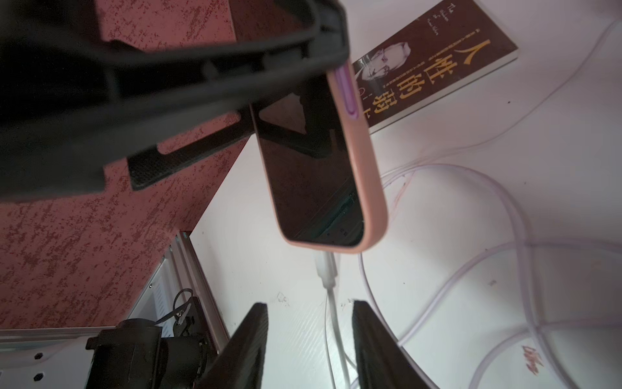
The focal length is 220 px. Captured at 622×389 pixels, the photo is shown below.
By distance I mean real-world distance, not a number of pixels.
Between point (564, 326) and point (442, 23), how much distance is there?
340mm

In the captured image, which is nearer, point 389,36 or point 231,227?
point 389,36

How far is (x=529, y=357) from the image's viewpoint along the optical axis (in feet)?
0.522

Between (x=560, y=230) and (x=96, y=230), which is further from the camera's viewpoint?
(x=96, y=230)

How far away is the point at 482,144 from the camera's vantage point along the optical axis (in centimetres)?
22.9

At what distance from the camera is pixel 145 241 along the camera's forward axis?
1.838 feet

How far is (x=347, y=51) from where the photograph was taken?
0.071 meters

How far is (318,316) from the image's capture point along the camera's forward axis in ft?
0.873

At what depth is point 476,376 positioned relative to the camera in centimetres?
17.1

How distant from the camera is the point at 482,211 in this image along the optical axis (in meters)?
0.208

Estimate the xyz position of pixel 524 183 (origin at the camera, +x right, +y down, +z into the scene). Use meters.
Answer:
(0.196, -0.007, 0.197)

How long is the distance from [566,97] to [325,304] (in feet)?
1.017

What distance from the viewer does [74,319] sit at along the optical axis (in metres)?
0.538

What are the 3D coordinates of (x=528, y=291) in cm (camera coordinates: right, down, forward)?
(17.4, 7.3, 17.1)

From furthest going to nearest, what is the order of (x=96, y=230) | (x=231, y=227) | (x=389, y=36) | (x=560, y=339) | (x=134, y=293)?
(x=134, y=293), (x=96, y=230), (x=231, y=227), (x=389, y=36), (x=560, y=339)

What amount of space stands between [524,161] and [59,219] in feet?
2.489

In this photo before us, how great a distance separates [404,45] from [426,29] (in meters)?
0.032

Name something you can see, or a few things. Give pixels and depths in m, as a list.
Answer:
- dark brown paperback book (433,67): 0.283 m
